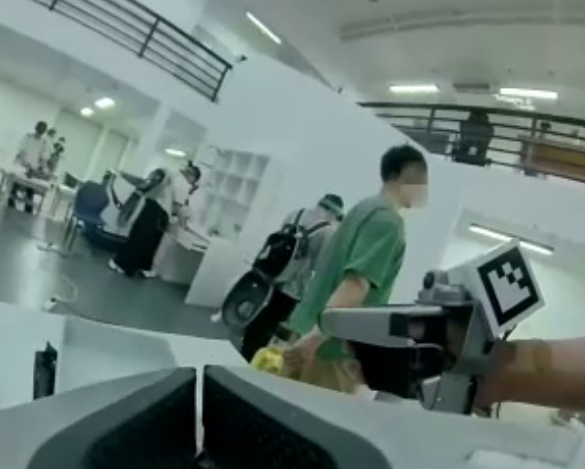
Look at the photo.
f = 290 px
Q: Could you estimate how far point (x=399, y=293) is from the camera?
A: 2.45 meters
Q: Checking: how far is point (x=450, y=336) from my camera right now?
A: 0.24 meters
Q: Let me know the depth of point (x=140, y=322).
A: 2.13 meters
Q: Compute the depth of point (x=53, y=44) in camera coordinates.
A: 2.64 meters
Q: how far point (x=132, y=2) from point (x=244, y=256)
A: 4.12 meters
